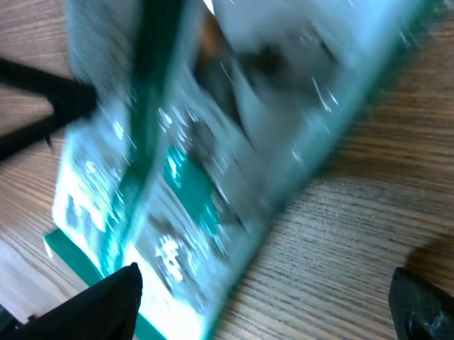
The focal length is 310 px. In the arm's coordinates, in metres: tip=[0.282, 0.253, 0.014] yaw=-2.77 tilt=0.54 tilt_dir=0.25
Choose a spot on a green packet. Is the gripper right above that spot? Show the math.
Green packet: at (235, 80)
Going straight down, the gripper lands at: (300, 241)
Offset right in the image ≈ -0.026 m
Offset up in the image ≈ 0.057 m
Image right, in the arm's axes = (cos(yaw), sin(yaw)) = (cos(-2.77), sin(-2.77)) = (-0.932, -0.363)
Image up, in the arm's axes = (-sin(yaw), cos(yaw)) = (0.363, -0.932)
Move = offset right × image right + offset up × image up = -0.026 × (-0.932, -0.363) + 0.057 × (0.363, -0.932) = (0.045, -0.044) m
Target = tip + move = (0.282, 0.253) + (0.045, -0.044) = (0.327, 0.209) m
Length of the move = √(0.045² + (-0.044)²) = 0.063 m
Lined up (within 0.02 m)? 0.063 ≥ 0.02, so no
